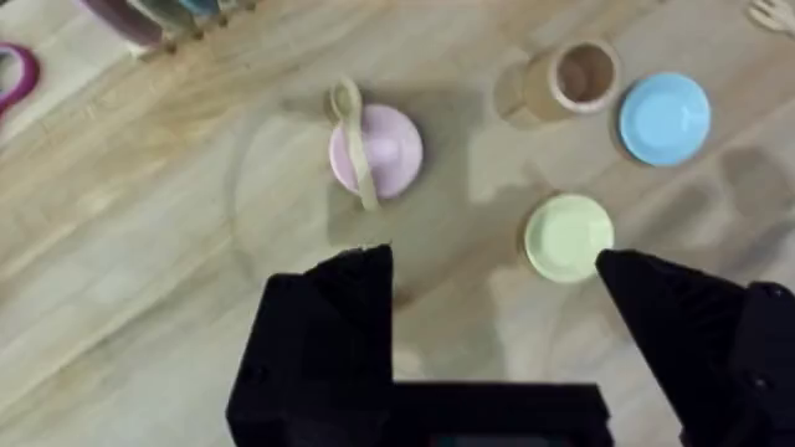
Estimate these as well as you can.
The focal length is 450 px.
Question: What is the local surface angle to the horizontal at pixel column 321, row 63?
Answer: 0°

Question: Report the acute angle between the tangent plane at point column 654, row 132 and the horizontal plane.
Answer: 1°

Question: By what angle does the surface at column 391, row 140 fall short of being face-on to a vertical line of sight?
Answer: 6°

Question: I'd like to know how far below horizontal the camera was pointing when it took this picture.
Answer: 83°

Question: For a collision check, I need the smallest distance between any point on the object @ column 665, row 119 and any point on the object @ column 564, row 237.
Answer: 52mm

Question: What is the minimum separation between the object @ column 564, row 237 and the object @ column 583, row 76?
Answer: 64mm

